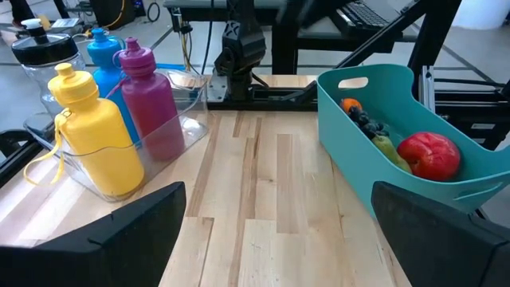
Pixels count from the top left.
**Still short of the red apple after the jaws advance 40 cm straight ahead? Return JSON.**
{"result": false}

**So is the red apple left of the fingers, or right of them? Return JSON.**
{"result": "right"}

